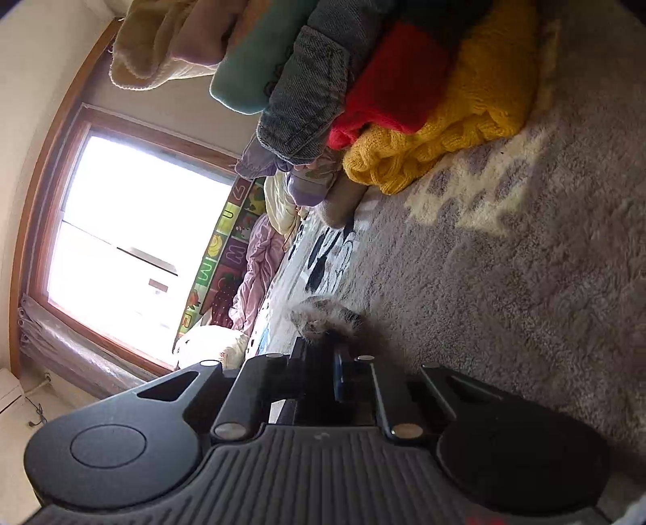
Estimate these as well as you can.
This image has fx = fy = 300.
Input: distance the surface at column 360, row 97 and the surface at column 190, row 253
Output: Approximately 187.6 centimeters
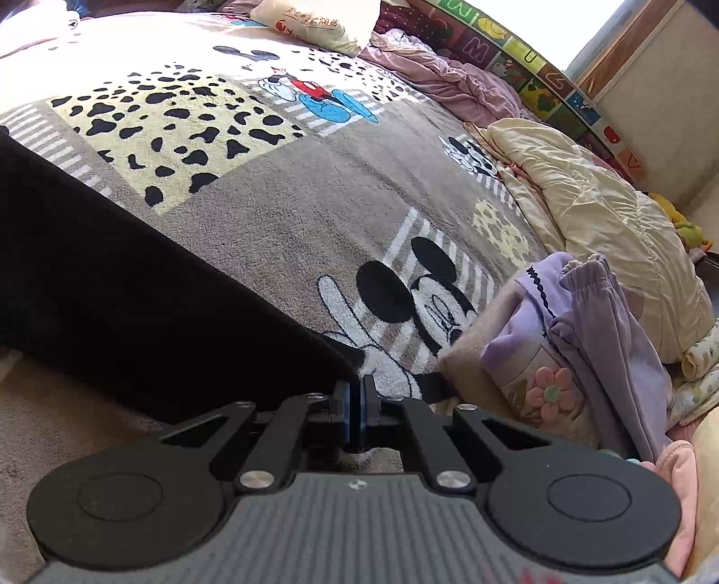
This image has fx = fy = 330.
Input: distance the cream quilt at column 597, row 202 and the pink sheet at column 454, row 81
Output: Approximately 64.9 centimeters
